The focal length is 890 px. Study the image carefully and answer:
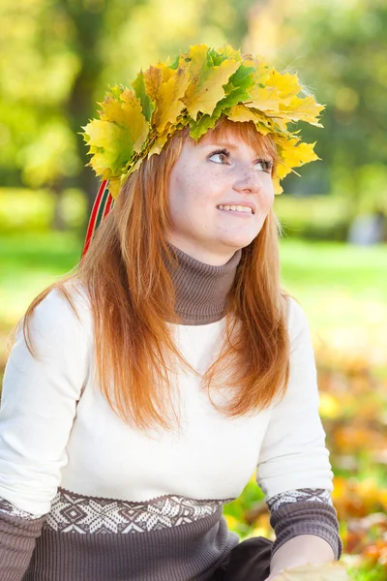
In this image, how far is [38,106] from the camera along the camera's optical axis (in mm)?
14898

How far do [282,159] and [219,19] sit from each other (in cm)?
1259

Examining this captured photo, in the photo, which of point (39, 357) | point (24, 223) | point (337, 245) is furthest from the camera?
point (24, 223)

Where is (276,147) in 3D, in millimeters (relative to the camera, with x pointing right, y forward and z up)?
(213, 2283, 368)

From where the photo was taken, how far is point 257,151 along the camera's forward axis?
7.20 ft

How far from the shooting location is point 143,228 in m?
2.15

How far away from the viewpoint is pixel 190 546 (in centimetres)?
220

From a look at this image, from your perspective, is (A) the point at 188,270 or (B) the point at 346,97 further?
(B) the point at 346,97

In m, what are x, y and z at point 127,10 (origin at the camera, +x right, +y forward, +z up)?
(-0.90, 11.98, 3.79)

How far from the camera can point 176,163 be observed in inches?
84.2

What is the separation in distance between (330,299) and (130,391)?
739 cm

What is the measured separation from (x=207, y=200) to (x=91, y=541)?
0.85 m

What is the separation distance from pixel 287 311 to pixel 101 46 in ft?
34.0

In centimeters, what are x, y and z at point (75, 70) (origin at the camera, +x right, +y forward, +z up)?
(-173, 1303, 324)

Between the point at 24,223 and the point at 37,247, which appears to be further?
the point at 24,223

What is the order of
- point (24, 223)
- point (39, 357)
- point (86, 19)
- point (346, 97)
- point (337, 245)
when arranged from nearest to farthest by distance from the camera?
point (39, 357) → point (86, 19) → point (346, 97) → point (337, 245) → point (24, 223)

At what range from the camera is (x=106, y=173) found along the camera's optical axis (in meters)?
2.23

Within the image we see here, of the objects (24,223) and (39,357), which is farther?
(24,223)

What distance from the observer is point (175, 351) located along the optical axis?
7.00ft

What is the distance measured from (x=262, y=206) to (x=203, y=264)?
0.21 metres

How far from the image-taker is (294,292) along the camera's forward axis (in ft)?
32.1

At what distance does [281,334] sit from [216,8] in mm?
12399

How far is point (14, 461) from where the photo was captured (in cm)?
198
